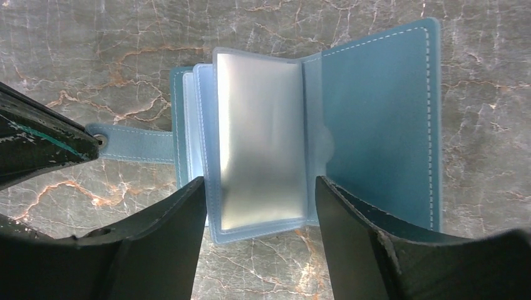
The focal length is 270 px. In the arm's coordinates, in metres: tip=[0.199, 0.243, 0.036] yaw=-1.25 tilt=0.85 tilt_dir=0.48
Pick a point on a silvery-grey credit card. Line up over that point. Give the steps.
Silvery-grey credit card: at (260, 137)
Where the gripper would land: (262, 182)
Gap right in the picture ≈ -0.001 m
Gap up in the picture ≈ 0.025 m
Picture right, in the arm's axes = (cos(yaw), sin(yaw)) = (cos(-1.25), sin(-1.25)) = (0.315, -0.949)
Picture up, in the arm's axes = (-sin(yaw), cos(yaw)) = (0.949, 0.315)
Move = gap right × picture right + gap up × picture up = -0.001 × (0.315, -0.949) + 0.025 × (0.949, 0.315) = (0.023, 0.009) m
New position = tip + move = (0.199, 0.243) + (0.023, 0.009) = (0.222, 0.252) m
Distance to move = √(0.023² + 0.009²) = 0.025 m
Lined up already (within 0.02 m)? 0.025 ≥ 0.02, so no
